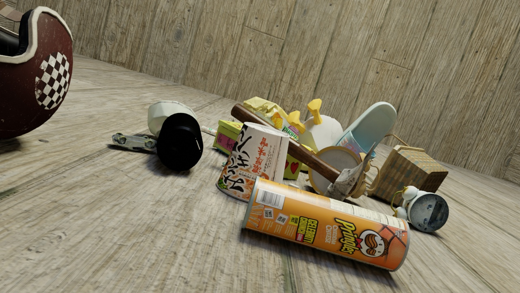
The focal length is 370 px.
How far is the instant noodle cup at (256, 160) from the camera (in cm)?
67.8
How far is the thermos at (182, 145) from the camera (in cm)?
73.5
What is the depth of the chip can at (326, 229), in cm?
51.9
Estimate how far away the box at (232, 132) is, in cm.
92.5
